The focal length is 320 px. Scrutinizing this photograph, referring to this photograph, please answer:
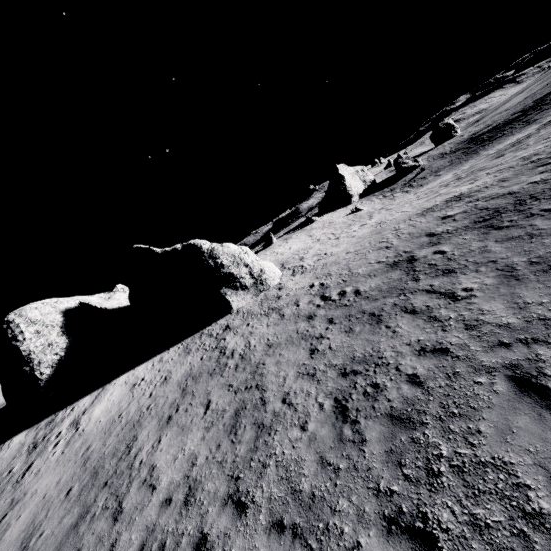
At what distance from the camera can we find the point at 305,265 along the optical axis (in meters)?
25.1

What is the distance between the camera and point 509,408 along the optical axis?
5457 mm

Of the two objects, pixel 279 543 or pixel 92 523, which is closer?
pixel 279 543

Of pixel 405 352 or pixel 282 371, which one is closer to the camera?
pixel 405 352

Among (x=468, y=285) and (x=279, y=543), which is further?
(x=468, y=285)

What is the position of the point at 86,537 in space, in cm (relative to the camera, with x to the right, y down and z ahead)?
(-535, 744, 947)

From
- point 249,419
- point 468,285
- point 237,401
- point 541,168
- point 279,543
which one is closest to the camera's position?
point 279,543

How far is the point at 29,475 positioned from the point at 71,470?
3.51 meters

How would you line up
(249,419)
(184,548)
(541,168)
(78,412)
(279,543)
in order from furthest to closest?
(78,412)
(541,168)
(249,419)
(184,548)
(279,543)

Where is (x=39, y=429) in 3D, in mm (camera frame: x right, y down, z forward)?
(-13890, 9083, 19625)

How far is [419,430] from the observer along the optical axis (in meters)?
6.18

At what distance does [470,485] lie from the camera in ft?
15.8

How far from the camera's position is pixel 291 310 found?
55.6 ft

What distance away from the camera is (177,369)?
58.8ft

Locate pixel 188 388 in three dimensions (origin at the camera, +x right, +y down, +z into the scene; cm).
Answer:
(-395, 518, 1495)

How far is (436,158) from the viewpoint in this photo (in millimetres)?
54087

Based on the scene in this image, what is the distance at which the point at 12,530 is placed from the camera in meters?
12.1

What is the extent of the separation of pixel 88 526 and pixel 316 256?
20843 millimetres

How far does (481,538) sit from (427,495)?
36.3 inches

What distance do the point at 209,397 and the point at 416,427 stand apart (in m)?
8.86

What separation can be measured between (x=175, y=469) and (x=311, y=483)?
209 inches

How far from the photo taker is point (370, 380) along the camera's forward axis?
8.38 meters

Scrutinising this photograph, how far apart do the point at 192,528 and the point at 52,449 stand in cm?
1335
